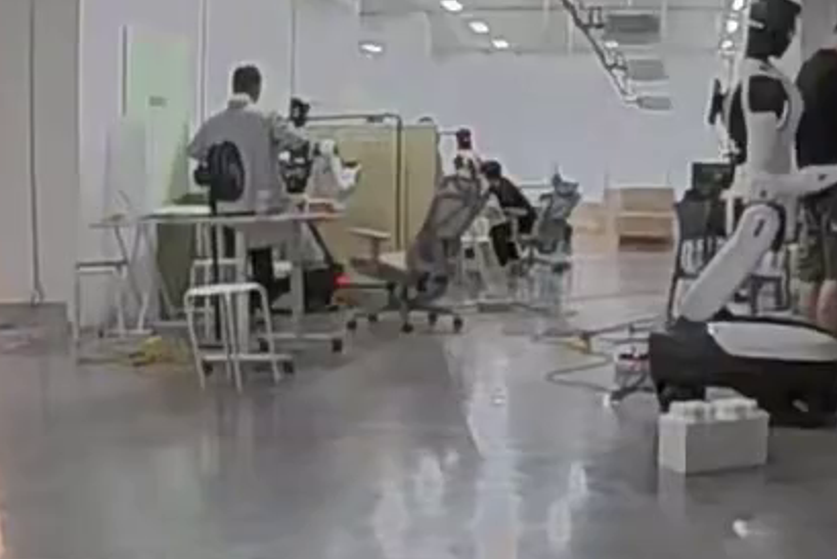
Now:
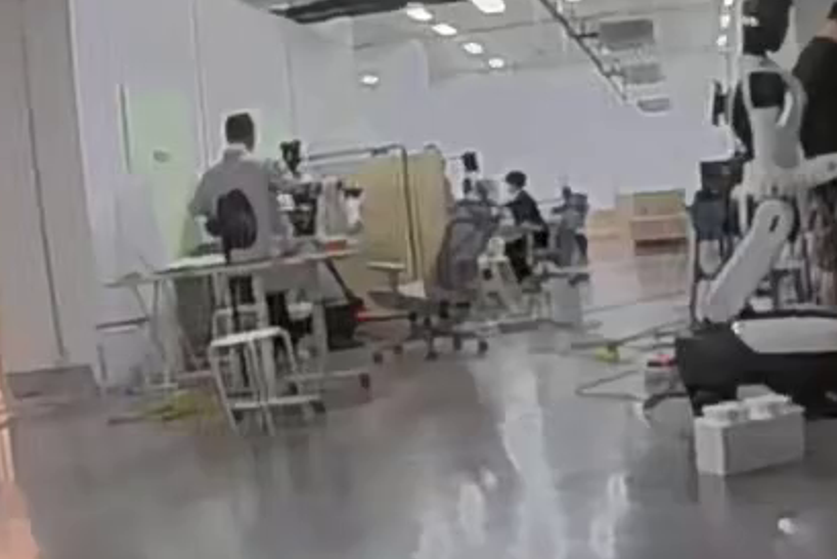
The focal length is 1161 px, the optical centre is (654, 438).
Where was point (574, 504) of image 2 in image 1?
[533, 487]
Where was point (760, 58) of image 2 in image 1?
[762, 62]
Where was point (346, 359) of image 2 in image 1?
[321, 322]
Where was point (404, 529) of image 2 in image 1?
[361, 494]
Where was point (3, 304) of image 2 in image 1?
out of view
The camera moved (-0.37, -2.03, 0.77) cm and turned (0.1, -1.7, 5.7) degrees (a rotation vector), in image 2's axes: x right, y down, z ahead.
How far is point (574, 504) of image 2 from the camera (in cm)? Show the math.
Match in image 1: (533, 487)
Lens distortion: small
With the camera's turn undone = (533, 487) rotated by (-0.1, 1.7, -5.7) degrees = (573, 499)
Disparity in y = 499 - 504 = -5 px, too small to triangulate
Depth by eye: about 346.3 cm
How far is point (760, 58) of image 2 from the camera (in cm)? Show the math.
Match in image 1: (762, 62)
Lens distortion: too large to triangulate
Depth by eye: about 398.1 cm
